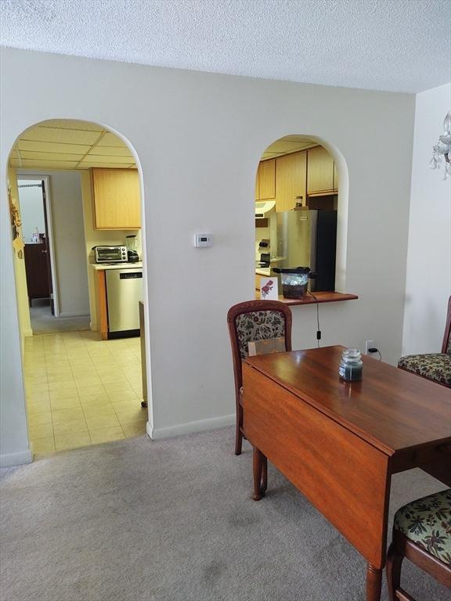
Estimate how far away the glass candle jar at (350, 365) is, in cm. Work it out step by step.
Endpoints: (350, 348), (350, 382)
Actual span ~ 14.9 cm
Span in pixels = 382 - 348 = 34 px
Focal length ~ 450 px
Depth = focal length * actual span / span in pixels = 450 * 14.9 / 34 = 197.2 cm
